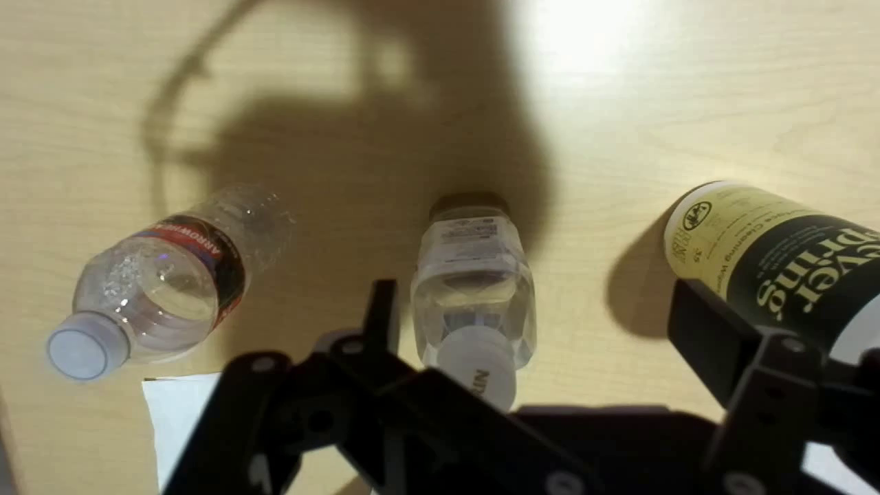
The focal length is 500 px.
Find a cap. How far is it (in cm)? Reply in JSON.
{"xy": [86, 346], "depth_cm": 20.2}
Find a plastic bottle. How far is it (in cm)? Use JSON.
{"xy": [163, 284], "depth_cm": 23.3}
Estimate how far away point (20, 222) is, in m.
0.398
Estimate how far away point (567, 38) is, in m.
0.346
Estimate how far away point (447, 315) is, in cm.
21.7
